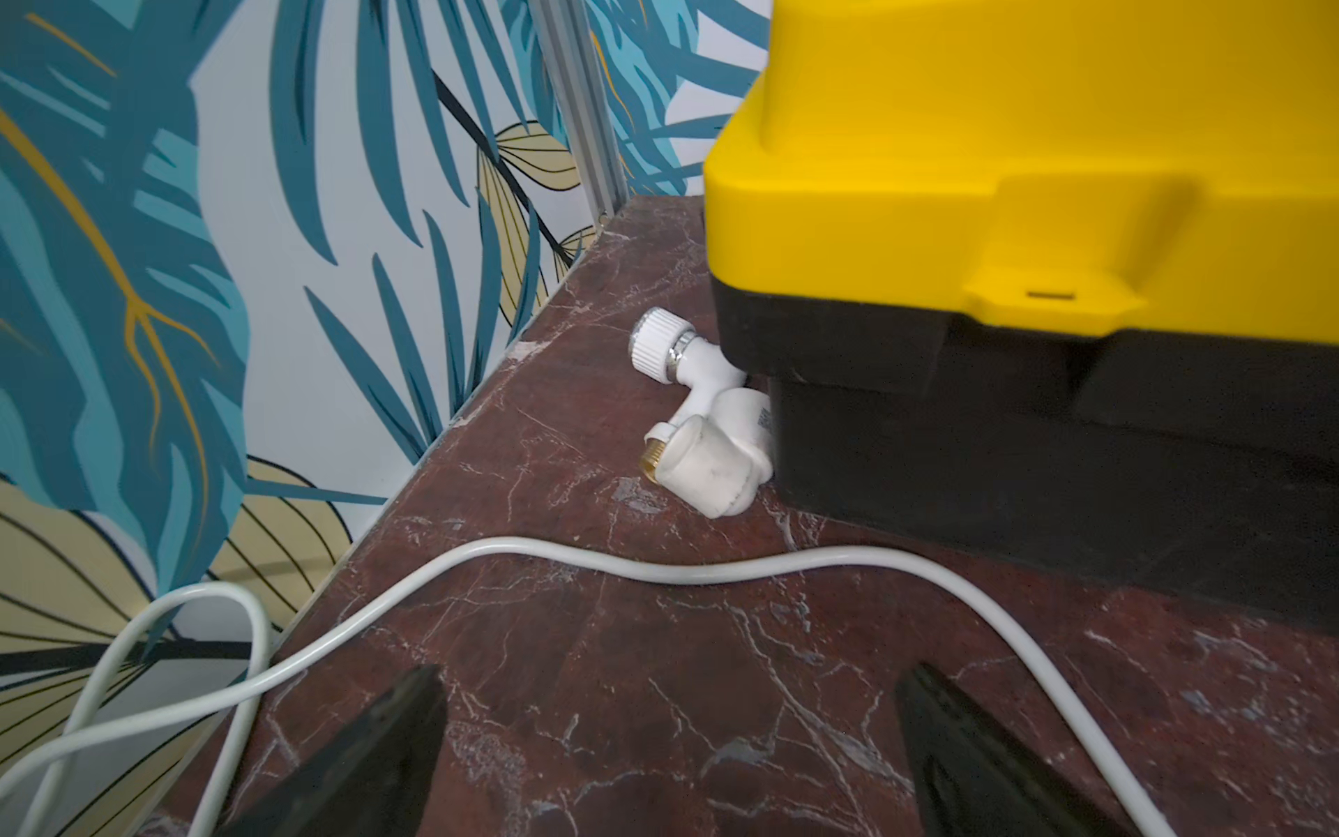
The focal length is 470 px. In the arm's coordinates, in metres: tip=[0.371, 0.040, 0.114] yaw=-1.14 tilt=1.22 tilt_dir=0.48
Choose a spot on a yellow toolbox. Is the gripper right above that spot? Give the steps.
Yellow toolbox: pixel (1015, 182)
Where the gripper would land: (702, 770)
Error right in the picture ≈ 0.072 m
Error up in the picture ≈ 0.059 m
Picture right, in the arm's axes = (cos(yaw), sin(yaw)) = (cos(-1.14), sin(-1.14)) = (0.418, -0.909)
Picture up, in the arm's axes = (-sin(yaw), cos(yaw)) = (0.909, 0.418)
Move = error right × picture right + error up × picture up = 0.072 × (0.418, -0.909) + 0.059 × (0.909, 0.418) = (0.084, -0.041) m
New position = tip + move = (0.371, 0.040) + (0.084, -0.041) = (0.455, -0.001) m
Length of the move = √(0.084² + (-0.041)²) = 0.093 m
Lined up (within 0.02 m)? 0.093 ≥ 0.02, so no
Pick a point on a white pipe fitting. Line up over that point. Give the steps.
White pipe fitting: pixel (706, 427)
Where the gripper would land: (702, 770)
Error right in the picture ≈ 0.012 m
Error up in the picture ≈ 0.107 m
Picture right, in the arm's axes = (cos(yaw), sin(yaw)) = (cos(-1.14), sin(-1.14)) = (0.418, -0.909)
Picture up, in the arm's axes = (-sin(yaw), cos(yaw)) = (0.909, 0.418)
Move = error right × picture right + error up × picture up = 0.012 × (0.418, -0.909) + 0.107 × (0.909, 0.418) = (0.102, 0.034) m
New position = tip + move = (0.371, 0.040) + (0.102, 0.034) = (0.473, 0.074) m
Length of the move = √(0.102² + 0.034²) = 0.108 m
Lined up before the move (within 0.02 m)? 0.108 ≥ 0.02, so no
